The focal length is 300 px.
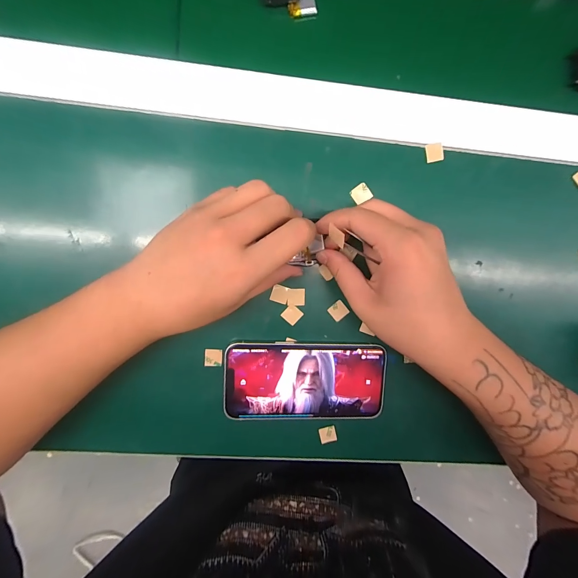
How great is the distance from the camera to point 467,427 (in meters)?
0.281

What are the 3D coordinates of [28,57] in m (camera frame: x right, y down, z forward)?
(-0.714, -0.635, 0.826)

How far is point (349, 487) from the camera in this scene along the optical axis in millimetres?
299

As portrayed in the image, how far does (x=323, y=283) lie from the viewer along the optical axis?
27.0cm

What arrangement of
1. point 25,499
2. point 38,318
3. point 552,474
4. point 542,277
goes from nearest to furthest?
point 38,318, point 552,474, point 542,277, point 25,499

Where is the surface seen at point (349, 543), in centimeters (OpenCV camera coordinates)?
(4.7, 19.9, 23.6)

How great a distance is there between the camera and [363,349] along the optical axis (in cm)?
27.5

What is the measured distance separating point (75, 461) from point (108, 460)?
11.0 centimetres

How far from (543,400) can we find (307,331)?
183 millimetres

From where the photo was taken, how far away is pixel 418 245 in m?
0.188

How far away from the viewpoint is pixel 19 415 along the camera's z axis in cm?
21.2

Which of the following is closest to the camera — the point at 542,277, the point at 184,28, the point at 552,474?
the point at 552,474

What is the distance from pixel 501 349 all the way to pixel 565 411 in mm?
65

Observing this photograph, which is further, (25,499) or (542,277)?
(25,499)

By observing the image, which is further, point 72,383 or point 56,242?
point 56,242

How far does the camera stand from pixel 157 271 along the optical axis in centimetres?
20.0

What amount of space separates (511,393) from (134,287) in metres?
0.272

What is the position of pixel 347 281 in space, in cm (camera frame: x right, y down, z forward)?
(4.5, -0.6, 23.2)

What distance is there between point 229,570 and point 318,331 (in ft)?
0.594

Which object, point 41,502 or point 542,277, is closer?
point 542,277

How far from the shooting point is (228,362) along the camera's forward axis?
262mm

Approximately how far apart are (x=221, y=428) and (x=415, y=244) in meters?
0.245

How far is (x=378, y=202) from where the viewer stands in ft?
0.738
